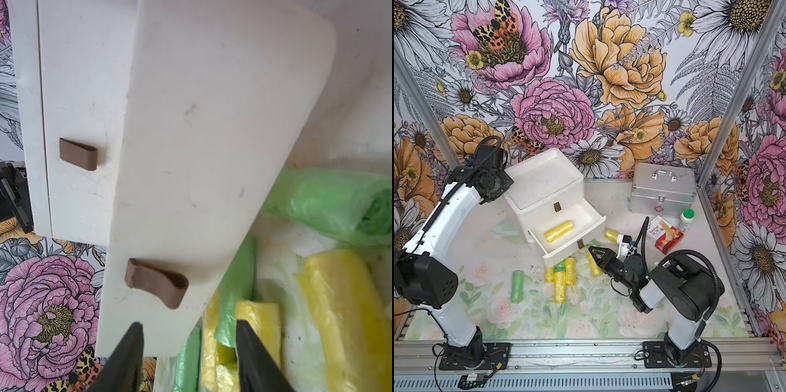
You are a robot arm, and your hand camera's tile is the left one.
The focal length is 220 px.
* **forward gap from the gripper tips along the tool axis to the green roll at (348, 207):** 1.3 in.
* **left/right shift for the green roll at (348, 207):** 3.0 in to the right.
